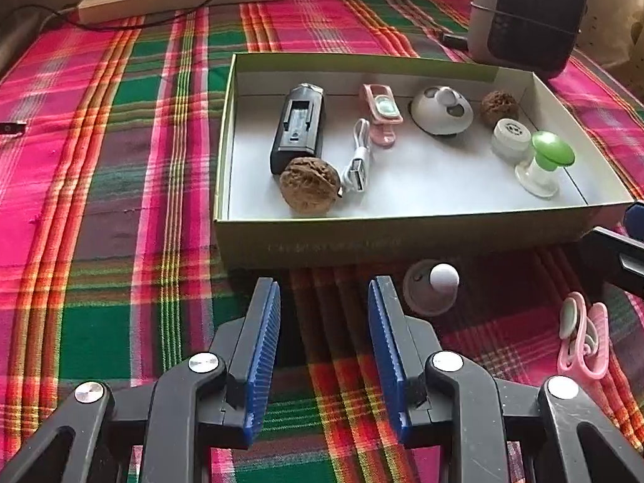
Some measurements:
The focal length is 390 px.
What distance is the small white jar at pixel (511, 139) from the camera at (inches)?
Depth: 9.3 in.

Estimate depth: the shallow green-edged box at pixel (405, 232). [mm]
Estimated at 163 mm.

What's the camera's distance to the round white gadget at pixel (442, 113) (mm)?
248 mm, roughly.

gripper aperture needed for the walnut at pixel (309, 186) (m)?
It's about 0.030 m across.

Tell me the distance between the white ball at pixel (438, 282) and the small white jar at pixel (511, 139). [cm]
14.0 cm or so.

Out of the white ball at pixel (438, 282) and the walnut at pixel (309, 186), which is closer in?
The white ball, I think.

